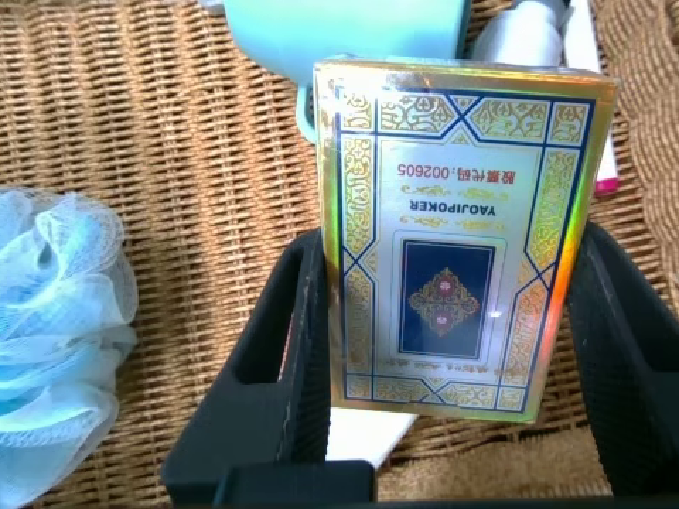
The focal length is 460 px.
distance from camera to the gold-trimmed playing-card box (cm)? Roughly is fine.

11 centimetres

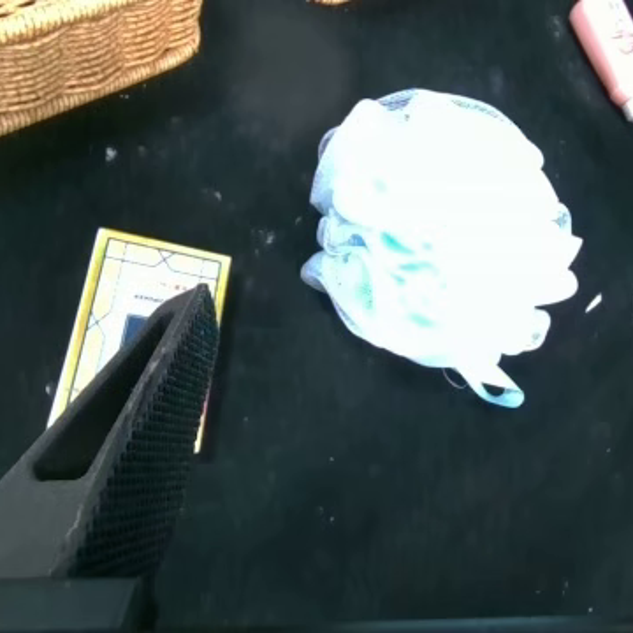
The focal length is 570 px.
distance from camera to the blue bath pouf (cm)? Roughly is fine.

26 centimetres

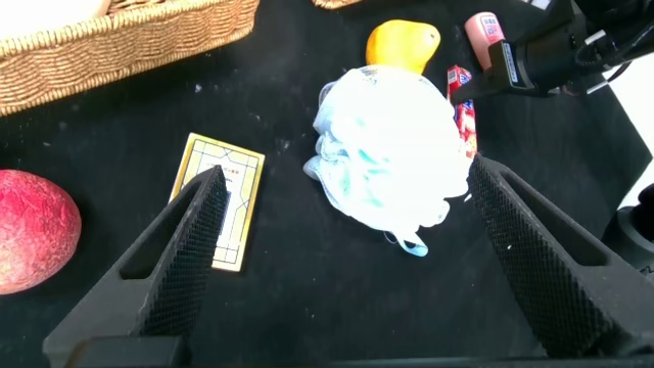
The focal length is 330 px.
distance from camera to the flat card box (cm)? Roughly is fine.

26 centimetres

